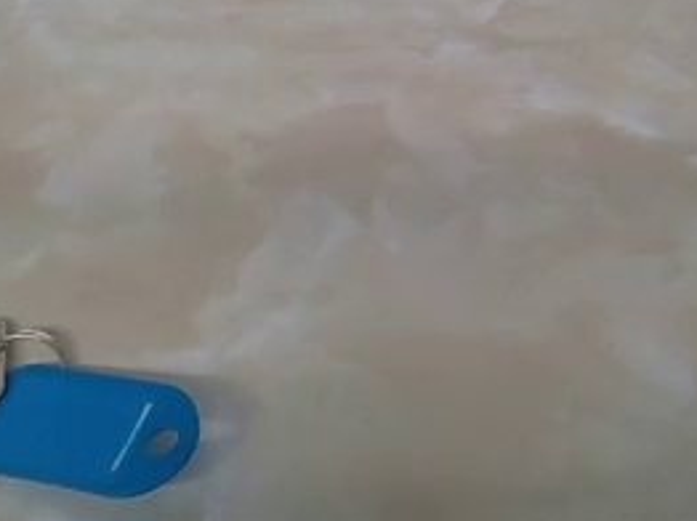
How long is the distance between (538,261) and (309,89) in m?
0.075

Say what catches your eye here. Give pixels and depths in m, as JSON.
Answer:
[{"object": "blue key", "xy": [78, 431], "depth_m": 0.190}]

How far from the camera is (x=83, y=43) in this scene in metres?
0.271

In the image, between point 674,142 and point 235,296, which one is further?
point 674,142

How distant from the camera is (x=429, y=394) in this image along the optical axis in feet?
0.663

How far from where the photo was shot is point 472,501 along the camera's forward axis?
0.188m

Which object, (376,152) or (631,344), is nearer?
(631,344)

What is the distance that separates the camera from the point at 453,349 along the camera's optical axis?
20.8 cm

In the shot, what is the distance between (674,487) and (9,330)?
0.430 ft

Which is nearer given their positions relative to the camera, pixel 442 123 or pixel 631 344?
pixel 631 344

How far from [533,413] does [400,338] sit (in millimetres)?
30

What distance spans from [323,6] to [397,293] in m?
0.097

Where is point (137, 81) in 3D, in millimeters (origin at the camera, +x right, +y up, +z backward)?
(-52, 45, -262)

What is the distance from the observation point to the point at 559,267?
0.720ft

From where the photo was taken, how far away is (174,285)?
0.726ft

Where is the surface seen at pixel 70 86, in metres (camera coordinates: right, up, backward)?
(-0.068, 0.043, -0.261)

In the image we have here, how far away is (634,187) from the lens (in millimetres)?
232

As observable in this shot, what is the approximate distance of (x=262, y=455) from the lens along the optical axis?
0.196 m
